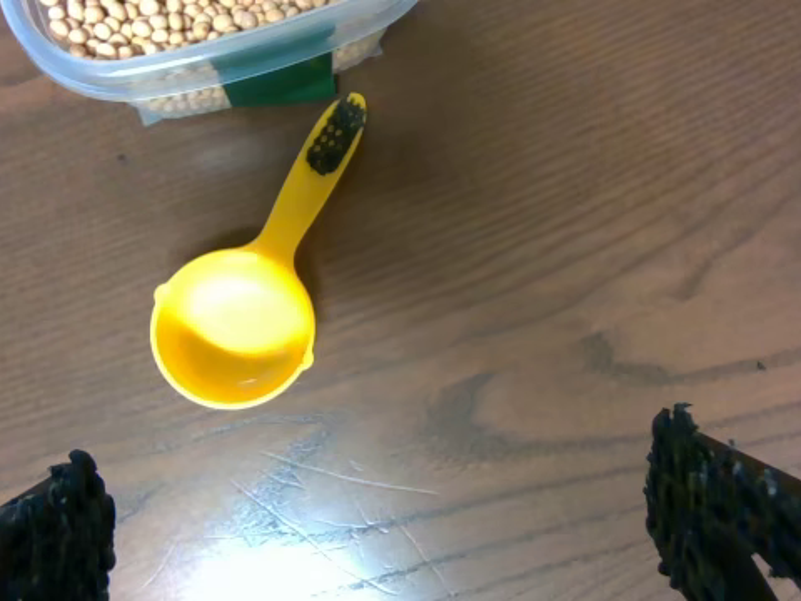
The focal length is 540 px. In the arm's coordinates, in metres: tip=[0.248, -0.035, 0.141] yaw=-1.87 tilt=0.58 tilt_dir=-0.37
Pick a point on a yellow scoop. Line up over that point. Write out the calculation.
Yellow scoop: pixel (232, 331)
Spot straight below the gripper: (344, 424)
Gap right in the image ≈ -0.048 m
Gap up in the image ≈ 0.040 m
Image right, in the arm's axes = (cos(yaw), sin(yaw)) = (cos(-1.87), sin(-1.87)) = (-0.295, -0.956)
Image up, in the arm's axes = (-sin(yaw), cos(yaw)) = (0.956, -0.295)
Move = gap right × image right + gap up × image up = -0.048 × (-0.295, -0.956) + 0.040 × (0.956, -0.295) = (0.052, 0.034) m
Target = tip + move = (0.248, -0.035) + (0.052, 0.034) = (0.300, -0.001) m
Length of the move = √(0.052² + 0.034²) = 0.062 m
Lined up before the move (within 0.02 m)? 0.062 ≥ 0.02, so no
